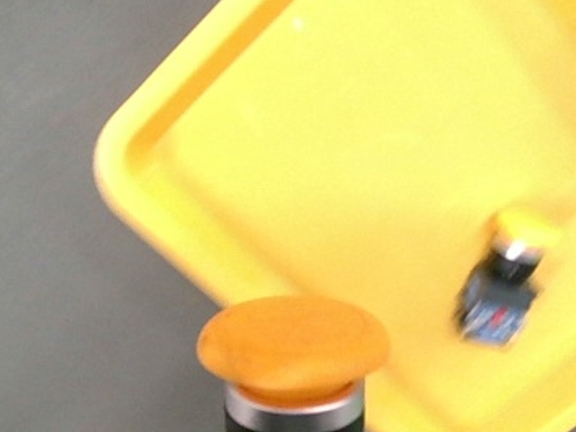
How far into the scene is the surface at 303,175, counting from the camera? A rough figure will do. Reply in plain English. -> The surface at 303,175 lies at roughly 37cm from the camera.
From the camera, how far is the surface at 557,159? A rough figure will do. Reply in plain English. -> Measured from the camera, the surface at 557,159 is 37cm away.
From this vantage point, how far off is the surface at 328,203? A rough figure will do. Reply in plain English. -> In this image, the depth of the surface at 328,203 is roughly 38cm.
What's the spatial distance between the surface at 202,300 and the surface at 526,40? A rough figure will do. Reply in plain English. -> The segment joining the surface at 202,300 and the surface at 526,40 has a length of 24cm.
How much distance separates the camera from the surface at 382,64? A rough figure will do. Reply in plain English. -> The surface at 382,64 appears at a camera distance of 35cm.
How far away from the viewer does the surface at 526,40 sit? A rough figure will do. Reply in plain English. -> The distance from the camera to the surface at 526,40 is 35cm.
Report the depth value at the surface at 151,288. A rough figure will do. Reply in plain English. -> From where the picture was taken, the surface at 151,288 is about 40cm away.
